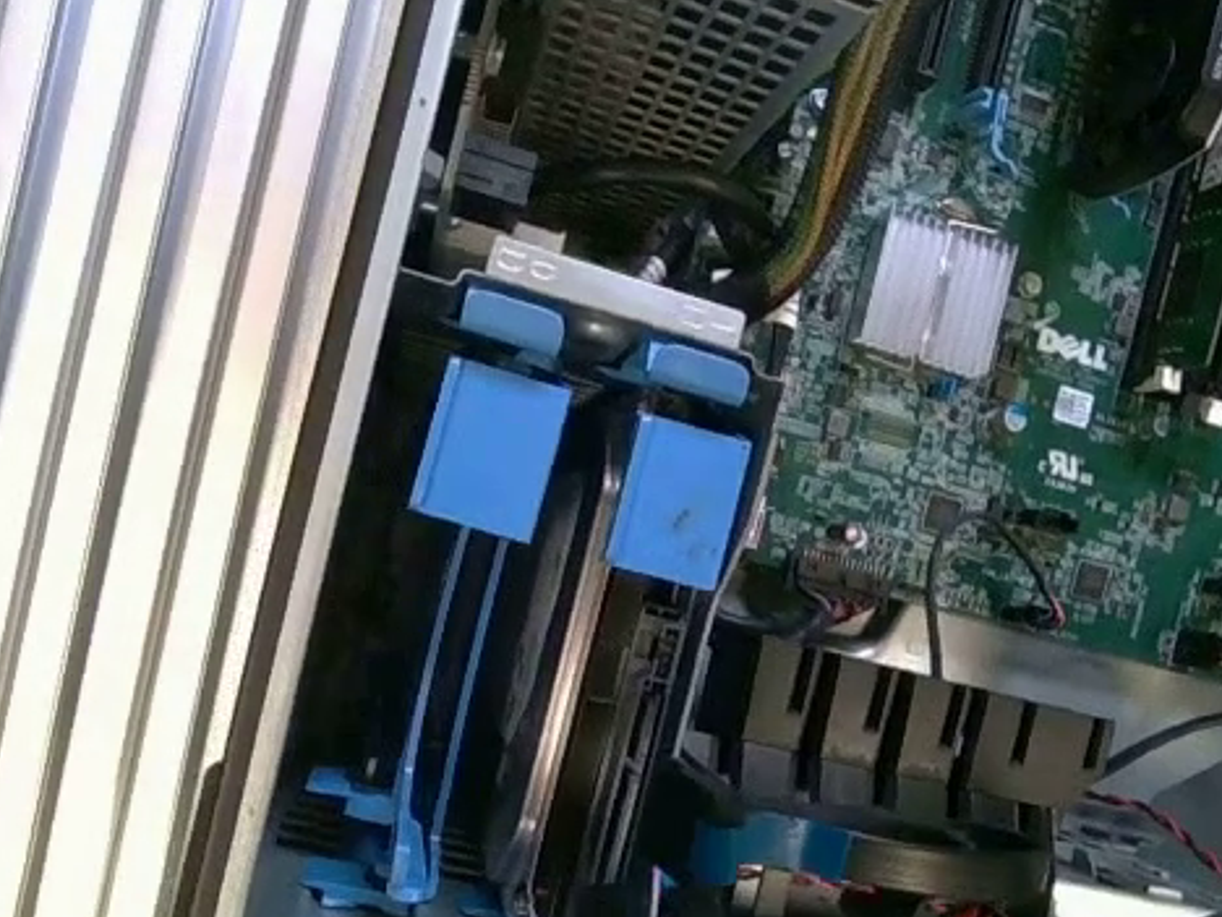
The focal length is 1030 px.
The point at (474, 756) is 4.7 inches above the table.
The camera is 13.2 inches above the table.
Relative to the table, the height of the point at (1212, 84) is 3.8 inches.
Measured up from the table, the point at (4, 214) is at 0.0 inches.
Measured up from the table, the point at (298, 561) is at 7.0 inches.
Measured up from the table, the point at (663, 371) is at 6.6 inches.
